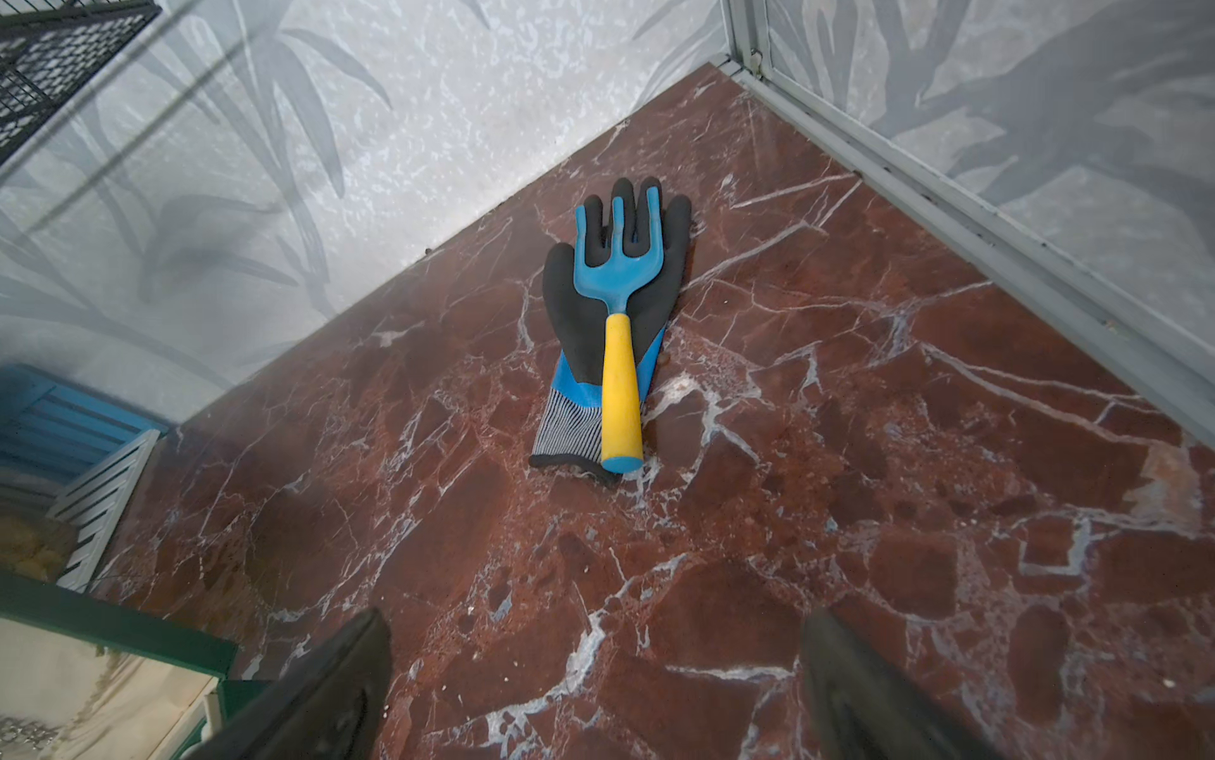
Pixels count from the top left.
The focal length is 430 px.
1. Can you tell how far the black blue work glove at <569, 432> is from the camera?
29 cm
